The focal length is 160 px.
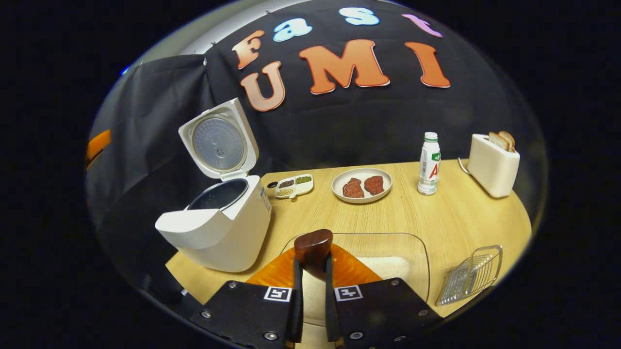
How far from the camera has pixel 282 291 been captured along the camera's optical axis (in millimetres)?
63

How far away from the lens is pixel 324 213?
1.453ft

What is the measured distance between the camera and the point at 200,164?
43.4 centimetres

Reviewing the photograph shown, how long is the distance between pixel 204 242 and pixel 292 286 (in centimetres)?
22.3

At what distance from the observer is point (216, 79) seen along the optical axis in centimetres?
76.5

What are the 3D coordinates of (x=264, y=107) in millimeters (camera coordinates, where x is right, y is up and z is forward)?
(-280, 473, 805)

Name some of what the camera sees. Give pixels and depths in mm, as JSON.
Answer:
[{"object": "light wooden tabletop", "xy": [436, 218], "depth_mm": 276}]

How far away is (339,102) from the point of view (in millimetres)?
642

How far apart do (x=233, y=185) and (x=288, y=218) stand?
0.211 metres

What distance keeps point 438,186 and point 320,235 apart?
48.4cm

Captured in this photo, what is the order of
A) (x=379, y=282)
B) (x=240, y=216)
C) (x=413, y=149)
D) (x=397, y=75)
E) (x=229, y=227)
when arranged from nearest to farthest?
(x=379, y=282)
(x=229, y=227)
(x=240, y=216)
(x=397, y=75)
(x=413, y=149)

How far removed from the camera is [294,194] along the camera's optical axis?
0.576 metres

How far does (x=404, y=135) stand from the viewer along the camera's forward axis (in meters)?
0.607

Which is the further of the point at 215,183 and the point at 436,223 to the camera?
the point at 215,183

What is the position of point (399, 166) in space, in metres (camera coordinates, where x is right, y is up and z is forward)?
(0.376, 0.059, 0.594)

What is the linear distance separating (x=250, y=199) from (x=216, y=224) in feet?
0.395

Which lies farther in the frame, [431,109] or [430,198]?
[431,109]

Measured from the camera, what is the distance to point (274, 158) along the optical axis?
1.001 meters
